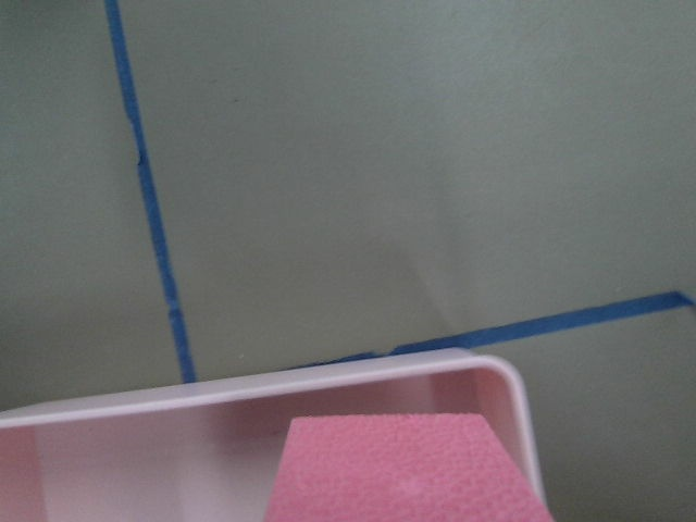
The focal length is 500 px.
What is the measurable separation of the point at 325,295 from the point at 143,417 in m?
0.15

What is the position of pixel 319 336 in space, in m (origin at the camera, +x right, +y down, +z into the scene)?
(-0.020, 0.050, 0.326)

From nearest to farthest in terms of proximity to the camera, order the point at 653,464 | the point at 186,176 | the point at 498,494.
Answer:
1. the point at 498,494
2. the point at 653,464
3. the point at 186,176

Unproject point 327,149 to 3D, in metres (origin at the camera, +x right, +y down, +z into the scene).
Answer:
(-0.014, -0.072, 0.330)

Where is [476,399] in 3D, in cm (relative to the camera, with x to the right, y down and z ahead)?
(7.8, 8.5, 30.6)

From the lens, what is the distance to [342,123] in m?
0.33

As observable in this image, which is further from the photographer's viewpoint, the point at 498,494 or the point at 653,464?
the point at 653,464

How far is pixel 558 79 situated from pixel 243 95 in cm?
20.3

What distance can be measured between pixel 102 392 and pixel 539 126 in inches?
13.30

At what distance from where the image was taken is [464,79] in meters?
0.32

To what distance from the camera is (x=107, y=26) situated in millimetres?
359

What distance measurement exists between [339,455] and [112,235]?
0.28 m

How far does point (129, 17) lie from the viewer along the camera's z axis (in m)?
0.36

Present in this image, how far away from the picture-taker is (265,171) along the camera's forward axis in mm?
336

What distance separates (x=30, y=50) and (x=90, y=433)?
0.28 metres

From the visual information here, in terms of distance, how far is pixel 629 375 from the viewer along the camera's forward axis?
0.972ft

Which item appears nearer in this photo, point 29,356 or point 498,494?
point 498,494

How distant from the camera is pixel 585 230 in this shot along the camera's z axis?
303 millimetres

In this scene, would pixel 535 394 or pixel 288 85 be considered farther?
pixel 288 85

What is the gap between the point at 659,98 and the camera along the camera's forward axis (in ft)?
0.98

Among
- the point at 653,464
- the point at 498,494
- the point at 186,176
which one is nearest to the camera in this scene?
the point at 498,494

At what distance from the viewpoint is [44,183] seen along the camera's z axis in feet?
1.18

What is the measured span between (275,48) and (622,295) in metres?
0.27
